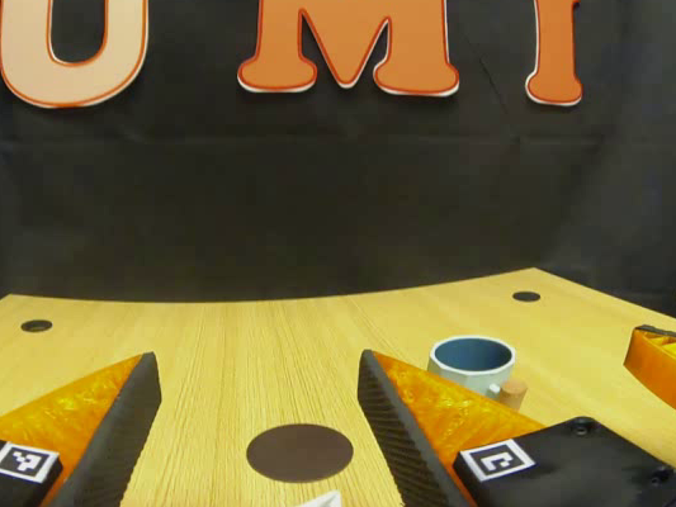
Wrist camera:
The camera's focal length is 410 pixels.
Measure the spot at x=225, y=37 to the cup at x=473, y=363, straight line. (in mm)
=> 654
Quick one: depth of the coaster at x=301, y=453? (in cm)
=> 34.0
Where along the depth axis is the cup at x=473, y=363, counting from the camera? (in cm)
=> 36.6
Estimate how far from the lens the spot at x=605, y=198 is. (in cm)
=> 89.1
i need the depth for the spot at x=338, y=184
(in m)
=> 0.721
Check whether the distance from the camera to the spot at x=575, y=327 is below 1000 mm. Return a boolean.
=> True
